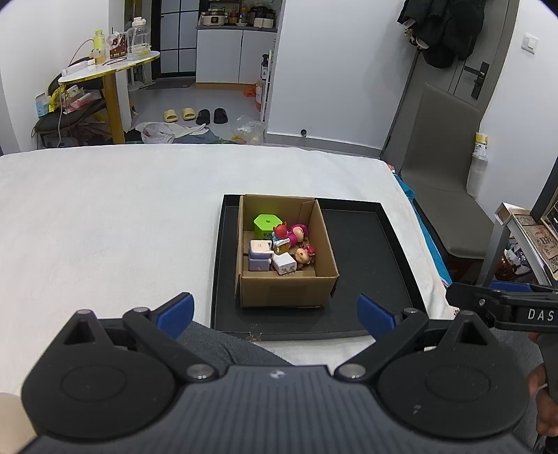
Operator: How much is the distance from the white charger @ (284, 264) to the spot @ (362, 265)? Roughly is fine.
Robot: 19 centimetres.
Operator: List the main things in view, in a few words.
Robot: Gripper, cardboard box, small colourful objects, black mat, white table, chair, side table, bottles, footwear, cabinet
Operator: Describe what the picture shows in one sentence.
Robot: A black gripper with blue parts is over a white table, facing an open cardboard box of small colourful objects that sits on a black mat, with a room behind it.
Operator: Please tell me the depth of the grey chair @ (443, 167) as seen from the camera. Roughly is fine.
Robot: 91 centimetres.
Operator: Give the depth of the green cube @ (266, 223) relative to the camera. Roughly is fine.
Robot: 51 centimetres.
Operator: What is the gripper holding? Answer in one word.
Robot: Nothing
